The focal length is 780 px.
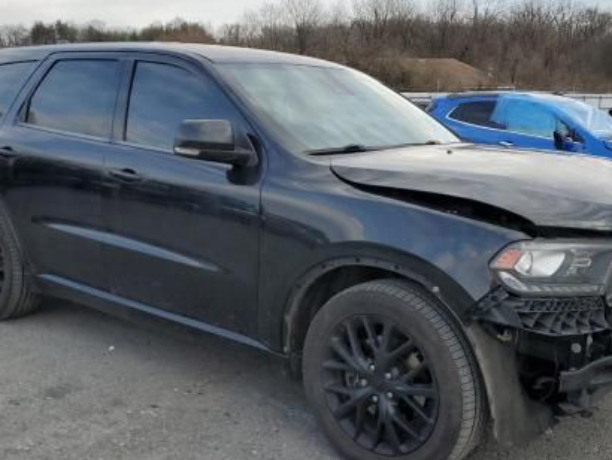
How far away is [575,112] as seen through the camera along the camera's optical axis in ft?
35.4

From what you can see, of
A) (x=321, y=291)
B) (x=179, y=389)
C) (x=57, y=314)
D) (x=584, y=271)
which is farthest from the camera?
(x=57, y=314)

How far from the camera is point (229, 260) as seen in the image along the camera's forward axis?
12.4 feet

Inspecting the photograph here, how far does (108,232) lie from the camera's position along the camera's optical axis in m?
4.35

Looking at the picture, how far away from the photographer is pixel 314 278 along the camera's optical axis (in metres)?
3.46

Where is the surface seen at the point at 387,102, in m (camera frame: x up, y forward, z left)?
(0.77, 4.76, -0.49)

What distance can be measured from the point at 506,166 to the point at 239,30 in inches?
2682

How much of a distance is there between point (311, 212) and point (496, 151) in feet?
4.10

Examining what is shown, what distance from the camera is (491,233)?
3006 millimetres

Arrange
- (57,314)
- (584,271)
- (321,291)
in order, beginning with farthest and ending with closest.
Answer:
(57,314)
(321,291)
(584,271)

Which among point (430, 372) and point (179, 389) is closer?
point (430, 372)

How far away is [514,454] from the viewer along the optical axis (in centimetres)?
354

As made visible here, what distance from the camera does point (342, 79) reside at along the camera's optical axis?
183 inches

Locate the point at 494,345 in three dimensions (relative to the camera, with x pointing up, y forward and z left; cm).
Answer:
(-45, 303, -74)

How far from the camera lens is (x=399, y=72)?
5987 cm

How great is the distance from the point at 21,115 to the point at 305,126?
2.14 metres

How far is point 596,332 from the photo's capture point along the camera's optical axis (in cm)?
301

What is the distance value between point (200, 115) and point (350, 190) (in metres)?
1.04

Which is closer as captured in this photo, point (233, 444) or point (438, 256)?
point (438, 256)

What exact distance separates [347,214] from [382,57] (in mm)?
62497

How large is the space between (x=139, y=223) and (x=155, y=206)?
0.56 ft

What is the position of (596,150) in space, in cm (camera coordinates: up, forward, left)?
(102, 1001, -371)

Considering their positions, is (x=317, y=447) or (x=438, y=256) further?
(x=317, y=447)
